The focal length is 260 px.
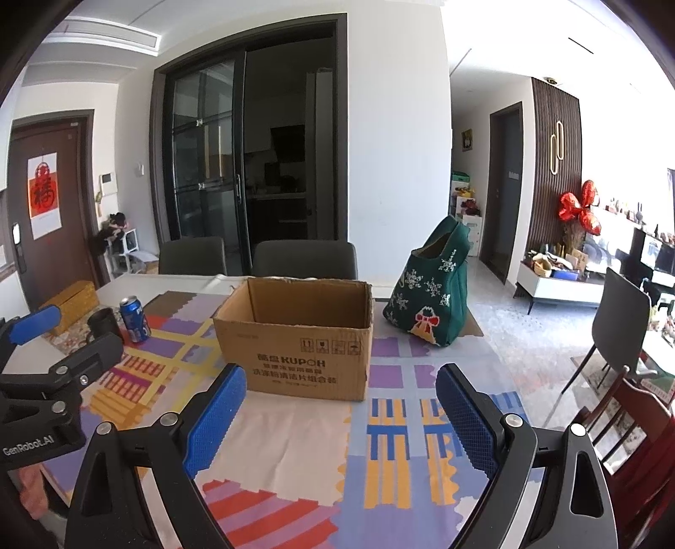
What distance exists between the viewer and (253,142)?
3.262 m

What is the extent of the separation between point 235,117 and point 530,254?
2750mm

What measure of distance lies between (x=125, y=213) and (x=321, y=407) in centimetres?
244.8

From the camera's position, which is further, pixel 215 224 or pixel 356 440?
pixel 215 224

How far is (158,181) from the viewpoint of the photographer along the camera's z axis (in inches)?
61.72

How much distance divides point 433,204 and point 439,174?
191 mm

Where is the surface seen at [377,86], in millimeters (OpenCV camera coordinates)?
(205, -1170, 1141)

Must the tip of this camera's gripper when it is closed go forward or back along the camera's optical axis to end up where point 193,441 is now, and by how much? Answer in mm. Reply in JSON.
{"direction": "back", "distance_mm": 66}

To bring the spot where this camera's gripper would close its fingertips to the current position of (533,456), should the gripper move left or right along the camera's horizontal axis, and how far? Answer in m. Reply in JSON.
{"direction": "right", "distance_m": 0.057}

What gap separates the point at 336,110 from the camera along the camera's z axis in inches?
49.79

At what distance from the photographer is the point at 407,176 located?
4.481 feet

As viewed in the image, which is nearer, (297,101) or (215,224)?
(215,224)

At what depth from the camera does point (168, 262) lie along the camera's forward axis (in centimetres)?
99.6

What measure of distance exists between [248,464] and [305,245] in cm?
72.6

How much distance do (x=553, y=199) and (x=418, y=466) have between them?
275.1 cm

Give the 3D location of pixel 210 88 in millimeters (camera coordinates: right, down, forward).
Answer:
(-962, -1481, 1291)

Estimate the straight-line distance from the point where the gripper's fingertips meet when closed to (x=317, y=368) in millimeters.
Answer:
252

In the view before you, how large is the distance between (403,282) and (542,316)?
7.512 ft

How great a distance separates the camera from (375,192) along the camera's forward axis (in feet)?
4.691

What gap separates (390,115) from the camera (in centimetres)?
121.6

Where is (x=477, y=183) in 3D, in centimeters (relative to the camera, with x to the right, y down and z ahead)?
(202.6, -160.1, 326.4)

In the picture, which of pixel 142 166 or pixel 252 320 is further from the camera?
pixel 142 166

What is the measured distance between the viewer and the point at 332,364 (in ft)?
1.181

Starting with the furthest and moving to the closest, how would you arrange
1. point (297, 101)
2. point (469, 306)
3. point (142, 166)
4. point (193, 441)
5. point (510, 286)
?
point (297, 101) > point (510, 286) > point (469, 306) > point (142, 166) > point (193, 441)

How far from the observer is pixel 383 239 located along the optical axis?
1547 mm

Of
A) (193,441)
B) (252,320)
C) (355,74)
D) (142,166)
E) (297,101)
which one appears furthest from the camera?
(297,101)

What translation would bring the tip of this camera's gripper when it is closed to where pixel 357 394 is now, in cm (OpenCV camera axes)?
(2.4, 12.7, 26.0)
